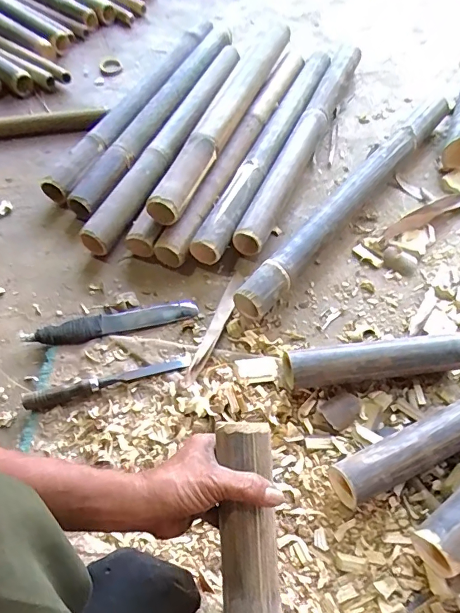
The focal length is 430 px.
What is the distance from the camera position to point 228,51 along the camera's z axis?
106.6 cm

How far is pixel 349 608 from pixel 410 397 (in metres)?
0.292

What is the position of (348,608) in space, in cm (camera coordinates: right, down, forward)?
(14.0, 35.8, 47.3)

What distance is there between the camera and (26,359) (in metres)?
0.659

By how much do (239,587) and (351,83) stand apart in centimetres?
106.0

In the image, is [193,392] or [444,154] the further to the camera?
[444,154]

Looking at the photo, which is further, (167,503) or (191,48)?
(191,48)

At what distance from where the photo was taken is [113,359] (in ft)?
2.164

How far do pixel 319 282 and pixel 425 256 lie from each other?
0.635 ft

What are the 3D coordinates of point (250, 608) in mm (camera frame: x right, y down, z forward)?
(20, 281, 367)

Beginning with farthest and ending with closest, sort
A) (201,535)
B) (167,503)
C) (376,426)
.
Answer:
1. (376,426)
2. (201,535)
3. (167,503)

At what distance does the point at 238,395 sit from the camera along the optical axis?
0.601 metres

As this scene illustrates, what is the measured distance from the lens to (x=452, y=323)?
0.707 meters

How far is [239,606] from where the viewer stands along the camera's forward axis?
1.207 ft

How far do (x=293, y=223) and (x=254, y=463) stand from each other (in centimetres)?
52.2

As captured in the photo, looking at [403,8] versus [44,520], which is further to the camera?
[403,8]

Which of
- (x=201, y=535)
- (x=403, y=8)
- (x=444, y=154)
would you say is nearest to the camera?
(x=201, y=535)

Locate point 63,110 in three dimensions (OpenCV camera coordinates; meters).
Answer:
(-0.372, -0.426, 1.013)

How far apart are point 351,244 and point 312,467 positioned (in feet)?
1.355

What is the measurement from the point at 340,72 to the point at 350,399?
752 mm

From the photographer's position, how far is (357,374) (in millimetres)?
603

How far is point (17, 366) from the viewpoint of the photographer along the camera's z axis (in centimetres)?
65.4

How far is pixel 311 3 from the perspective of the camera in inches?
50.56
